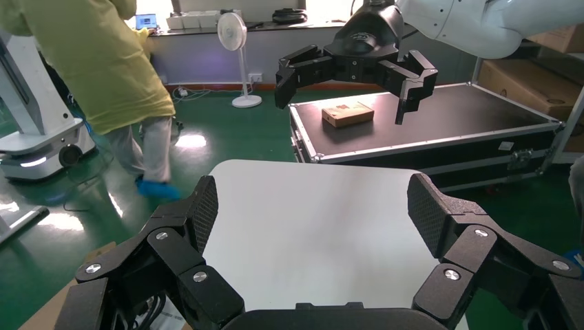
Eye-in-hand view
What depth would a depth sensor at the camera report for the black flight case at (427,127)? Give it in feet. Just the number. 4.9
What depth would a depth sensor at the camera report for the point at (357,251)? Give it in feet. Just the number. 1.9
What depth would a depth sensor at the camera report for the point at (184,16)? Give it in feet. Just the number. 11.3
